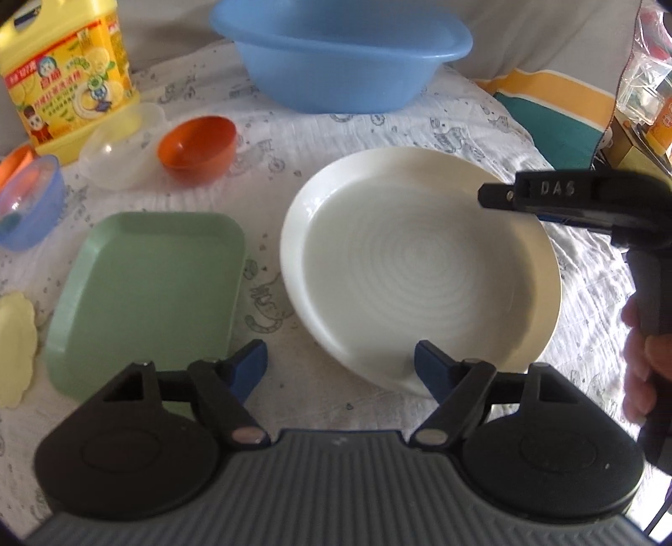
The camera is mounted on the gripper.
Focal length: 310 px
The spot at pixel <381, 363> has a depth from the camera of 0.163 meters.
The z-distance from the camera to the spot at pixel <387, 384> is 0.147 meters.
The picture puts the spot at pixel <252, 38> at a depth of 0.186 meters.
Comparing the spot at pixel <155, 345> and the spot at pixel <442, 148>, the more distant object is the spot at pixel <442, 148>.
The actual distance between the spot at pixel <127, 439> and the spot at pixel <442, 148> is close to 0.304 meters.
